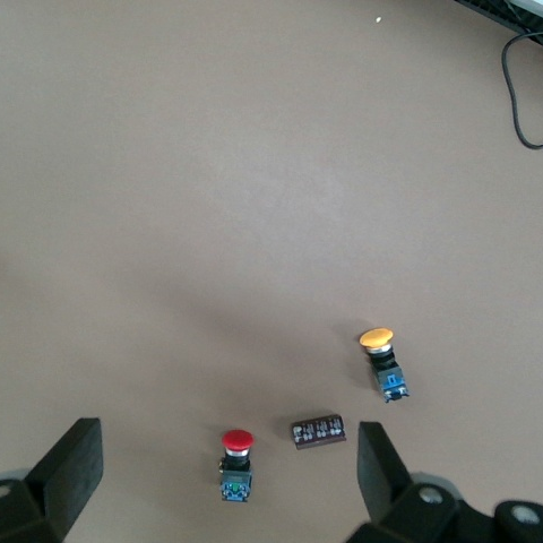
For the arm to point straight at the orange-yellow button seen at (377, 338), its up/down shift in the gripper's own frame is 5.5 cm down.
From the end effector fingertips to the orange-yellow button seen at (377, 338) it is 36.8 cm.
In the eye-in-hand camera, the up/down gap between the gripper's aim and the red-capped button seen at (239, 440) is 18.5 cm down.
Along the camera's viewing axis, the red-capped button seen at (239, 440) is 53.0 cm out.
